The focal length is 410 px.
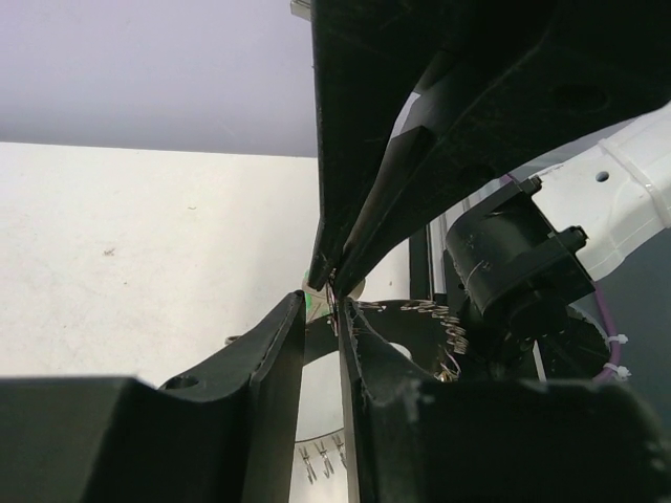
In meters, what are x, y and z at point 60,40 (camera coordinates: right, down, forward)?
(-0.336, -0.266, 0.502)

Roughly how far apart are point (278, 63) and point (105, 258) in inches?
11.86

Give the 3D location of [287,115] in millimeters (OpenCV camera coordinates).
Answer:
(-61, -188, 552)

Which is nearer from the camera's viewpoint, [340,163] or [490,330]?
[340,163]

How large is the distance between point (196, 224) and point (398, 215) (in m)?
0.392

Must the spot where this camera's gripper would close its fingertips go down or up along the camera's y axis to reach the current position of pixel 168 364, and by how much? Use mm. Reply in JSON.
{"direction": "down", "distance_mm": 75}

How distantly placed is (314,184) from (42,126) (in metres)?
0.430

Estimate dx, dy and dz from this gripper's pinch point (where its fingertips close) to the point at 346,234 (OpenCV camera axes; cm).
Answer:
(0.9, -2.4, -2.5)

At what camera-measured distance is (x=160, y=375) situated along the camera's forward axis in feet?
1.134

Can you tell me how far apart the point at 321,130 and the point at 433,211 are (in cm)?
3.6

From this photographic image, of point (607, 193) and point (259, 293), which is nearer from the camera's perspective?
point (607, 193)

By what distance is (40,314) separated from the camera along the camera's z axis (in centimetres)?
38.6

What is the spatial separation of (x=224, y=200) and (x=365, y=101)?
43.1 cm

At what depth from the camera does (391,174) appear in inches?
4.15

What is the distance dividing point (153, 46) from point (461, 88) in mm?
535

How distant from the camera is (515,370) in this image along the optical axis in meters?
0.336

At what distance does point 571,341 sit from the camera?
364 millimetres

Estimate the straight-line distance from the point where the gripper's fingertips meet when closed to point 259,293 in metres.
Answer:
0.260

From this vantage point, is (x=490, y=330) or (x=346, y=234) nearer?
(x=346, y=234)

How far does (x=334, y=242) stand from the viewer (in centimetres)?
12.6

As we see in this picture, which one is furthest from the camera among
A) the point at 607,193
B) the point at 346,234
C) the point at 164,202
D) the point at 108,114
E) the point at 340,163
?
the point at 108,114

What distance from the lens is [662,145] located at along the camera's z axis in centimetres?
21.7

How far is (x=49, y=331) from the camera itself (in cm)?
37.4

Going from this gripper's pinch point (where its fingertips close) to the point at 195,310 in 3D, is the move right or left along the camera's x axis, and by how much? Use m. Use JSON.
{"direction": "left", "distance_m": 0.125}

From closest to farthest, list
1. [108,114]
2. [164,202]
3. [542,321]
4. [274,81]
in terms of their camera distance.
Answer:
[542,321] < [164,202] < [274,81] < [108,114]

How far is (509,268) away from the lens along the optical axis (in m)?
0.243

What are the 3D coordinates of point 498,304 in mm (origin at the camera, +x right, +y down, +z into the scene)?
(100, 29, 250)
